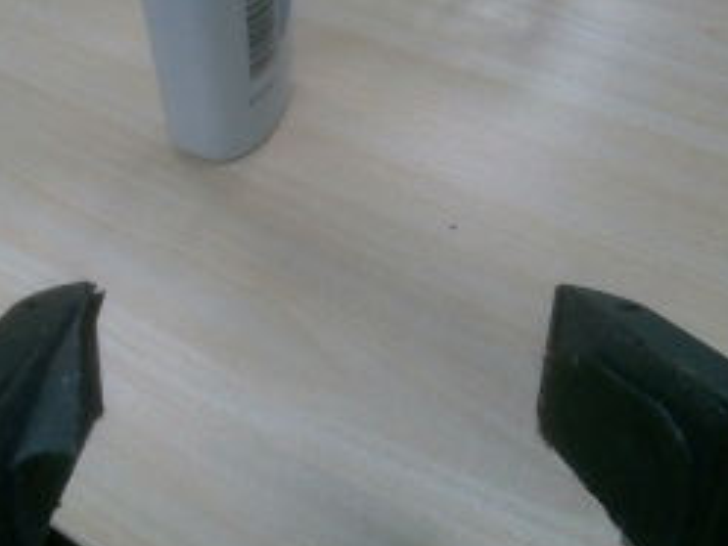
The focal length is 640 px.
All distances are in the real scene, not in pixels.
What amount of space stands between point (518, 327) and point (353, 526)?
0.067 metres

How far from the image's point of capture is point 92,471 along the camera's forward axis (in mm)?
139

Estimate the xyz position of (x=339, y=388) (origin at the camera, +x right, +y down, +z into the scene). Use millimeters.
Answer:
(-7, 28, 158)

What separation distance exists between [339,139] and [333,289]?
5.8 cm

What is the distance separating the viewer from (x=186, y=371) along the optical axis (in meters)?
0.156

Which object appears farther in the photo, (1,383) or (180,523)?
(180,523)

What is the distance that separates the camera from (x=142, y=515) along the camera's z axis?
0.443 feet

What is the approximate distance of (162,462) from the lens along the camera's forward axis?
0.142 meters

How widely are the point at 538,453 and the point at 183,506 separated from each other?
8.2cm

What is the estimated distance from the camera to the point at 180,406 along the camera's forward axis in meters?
0.150

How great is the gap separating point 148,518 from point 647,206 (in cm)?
16.3

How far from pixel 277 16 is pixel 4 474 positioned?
14.5cm

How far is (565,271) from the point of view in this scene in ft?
0.608

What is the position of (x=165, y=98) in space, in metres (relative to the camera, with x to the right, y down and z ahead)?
(-0.059, -0.052, 0.183)

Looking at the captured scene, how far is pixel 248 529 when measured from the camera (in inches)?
5.37

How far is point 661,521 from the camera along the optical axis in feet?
0.264

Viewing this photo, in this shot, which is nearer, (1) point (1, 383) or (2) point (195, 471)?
(1) point (1, 383)

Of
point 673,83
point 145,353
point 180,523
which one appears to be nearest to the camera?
point 180,523

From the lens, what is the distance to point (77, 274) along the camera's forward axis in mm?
168

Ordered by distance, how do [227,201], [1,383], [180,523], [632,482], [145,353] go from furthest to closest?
[227,201]
[145,353]
[180,523]
[632,482]
[1,383]

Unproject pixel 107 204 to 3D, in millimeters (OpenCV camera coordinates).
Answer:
(-78, -21, 184)

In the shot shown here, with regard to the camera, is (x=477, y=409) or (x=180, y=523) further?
(x=477, y=409)
